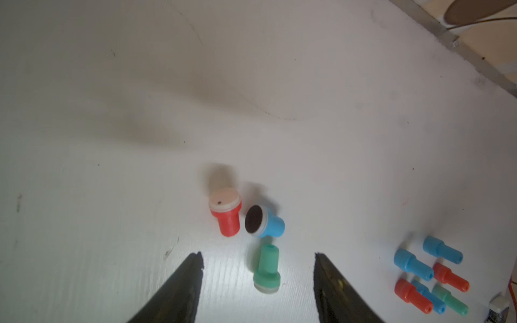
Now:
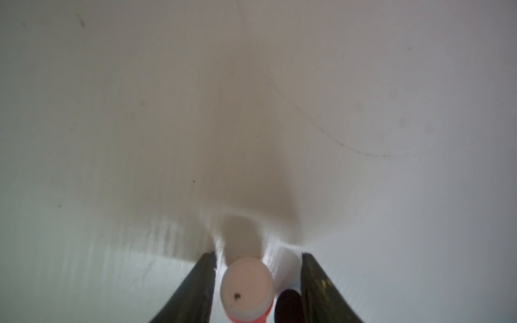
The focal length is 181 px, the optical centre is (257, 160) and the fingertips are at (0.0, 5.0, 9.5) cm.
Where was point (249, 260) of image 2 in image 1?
[224, 187]
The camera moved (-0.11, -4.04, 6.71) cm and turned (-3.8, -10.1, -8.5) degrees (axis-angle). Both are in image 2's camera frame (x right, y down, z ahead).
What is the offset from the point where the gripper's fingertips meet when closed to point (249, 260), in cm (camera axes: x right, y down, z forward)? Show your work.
In image 1: (224, 187)
Lens distortion: small
Without the rotation = (224, 187) rotated by (3.8, 10.1, 8.5) degrees = (254, 172)
Parallax in y = 172 − 260 = -88 px
Pixels from centre = 172 − 160 = 12 px
Depth = (focal length × move down − pixels from centre × move ahead) / parallax = (181 × (-4.04) − 12 × 6.71) / (-88) = (-731.24 − 80.52) / (-88) = -811.76 / (-88) = 9.2 cm
Right of the camera ≈ -0.4 cm
Down from the camera ≈ 4.8 cm
Offset = (right, down, depth) − fingertips = (-0.4, 4.8, 9.2) − (0.0, 5.0, 9.5) = (-0.4, -0.2, -0.3) cm
Would the fingertips close on that exact spot? yes
